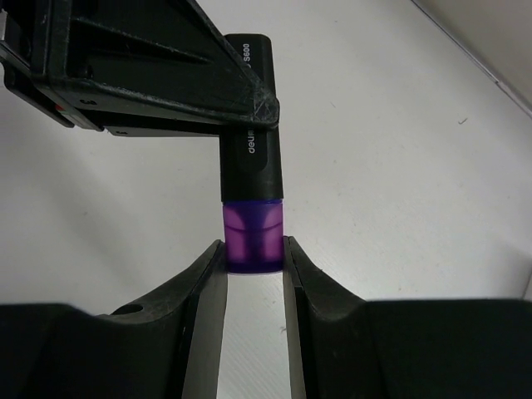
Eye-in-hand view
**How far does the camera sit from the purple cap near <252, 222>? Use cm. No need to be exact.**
14 centimeters or so.

